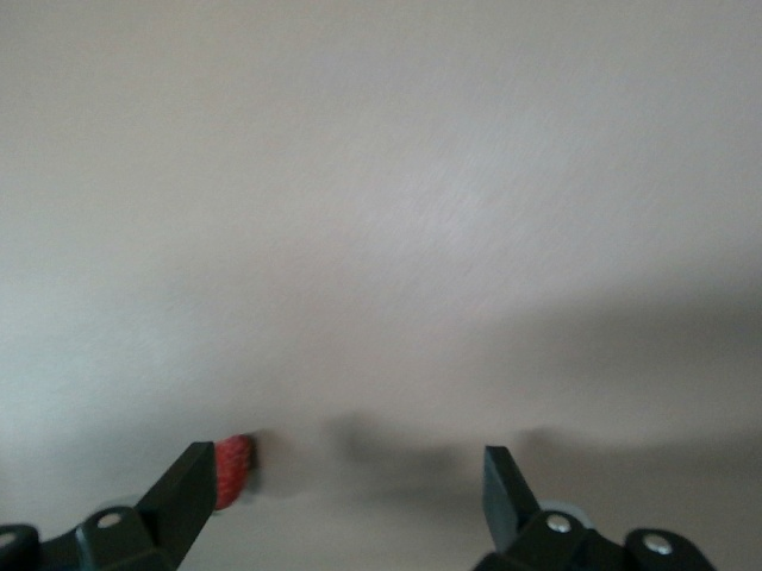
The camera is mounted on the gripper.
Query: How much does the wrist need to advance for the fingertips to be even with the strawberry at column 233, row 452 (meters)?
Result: 0.053 meters
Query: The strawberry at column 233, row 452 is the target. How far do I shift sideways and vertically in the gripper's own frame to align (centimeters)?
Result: left by 6.0 centimeters, down by 2.5 centimeters
